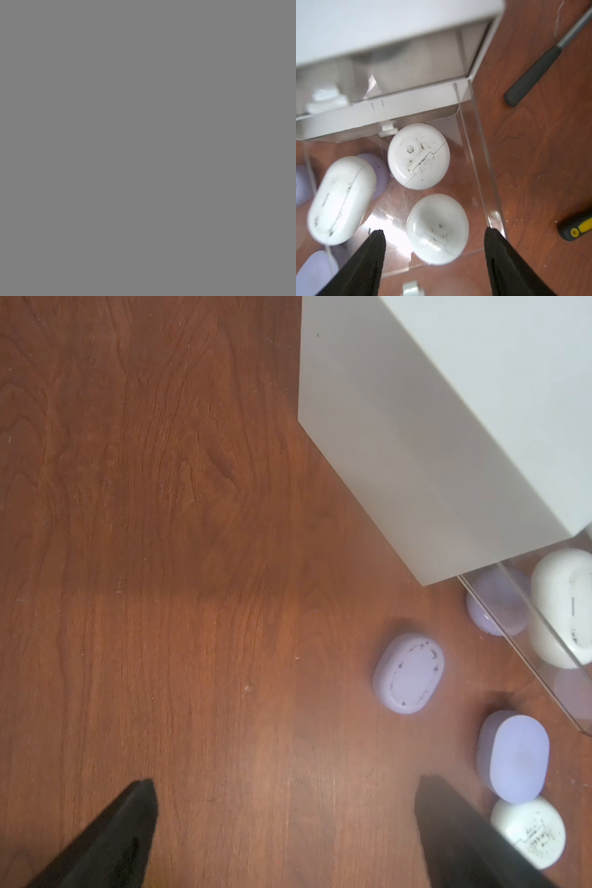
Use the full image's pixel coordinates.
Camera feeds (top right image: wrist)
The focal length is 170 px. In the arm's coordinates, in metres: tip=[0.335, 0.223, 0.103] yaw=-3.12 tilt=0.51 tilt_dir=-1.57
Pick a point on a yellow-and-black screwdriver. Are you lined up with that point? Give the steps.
Yellow-and-black screwdriver: pixel (586, 220)
Going straight down, the gripper lands at: (437, 221)
Error right in the picture ≈ 0.159 m
Error up in the picture ≈ -0.019 m
Picture right, in the arm's axes = (cos(yaw), sin(yaw)) = (cos(-3.12), sin(-3.12)) = (-1.000, -0.022)
Picture up, in the arm's axes = (-sin(yaw), cos(yaw)) = (0.022, -1.000)
Move = error right × picture right + error up × picture up = 0.159 × (-1.000, -0.022) + (-0.019) × (0.022, -1.000) = (-0.159, 0.016) m
New position = tip + move = (0.335, 0.223) + (-0.159, 0.016) = (0.176, 0.239) m
Length of the move = √((-0.159)² + 0.016²) = 0.160 m
Lined up (within 0.02 m)? 0.160 ≥ 0.02, so no
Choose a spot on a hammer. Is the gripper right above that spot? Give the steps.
Hammer: pixel (537, 69)
Going straight down, the gripper lands at: (437, 221)
Error right in the picture ≈ 0.113 m
Error up in the picture ≈ 0.136 m
Picture right, in the arm's axes = (cos(yaw), sin(yaw)) = (cos(-3.12), sin(-3.12)) = (-1.000, -0.022)
Picture up, in the arm's axes = (-sin(yaw), cos(yaw)) = (0.022, -1.000)
Move = error right × picture right + error up × picture up = 0.113 × (-1.000, -0.022) + 0.136 × (0.022, -1.000) = (-0.110, -0.138) m
New position = tip + move = (0.335, 0.223) + (-0.110, -0.138) = (0.225, 0.085) m
Length of the move = √((-0.110)² + (-0.138)²) = 0.176 m
Lined up (within 0.02 m)? 0.176 ≥ 0.02, so no
